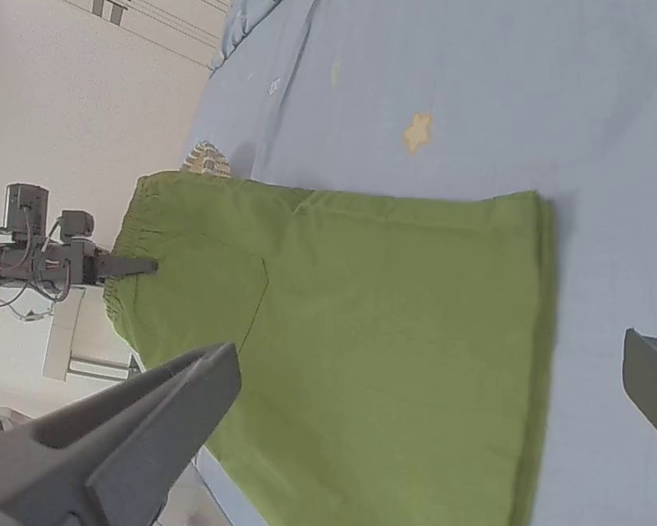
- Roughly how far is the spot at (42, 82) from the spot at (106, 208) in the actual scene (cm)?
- 103.5 cm.
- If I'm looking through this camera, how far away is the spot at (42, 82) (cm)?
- 238.8 cm.
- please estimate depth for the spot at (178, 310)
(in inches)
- 18.7 in.
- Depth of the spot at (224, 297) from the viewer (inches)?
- 18.2 in.
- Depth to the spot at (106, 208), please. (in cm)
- 311.7 cm.
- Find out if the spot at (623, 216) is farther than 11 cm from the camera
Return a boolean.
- True
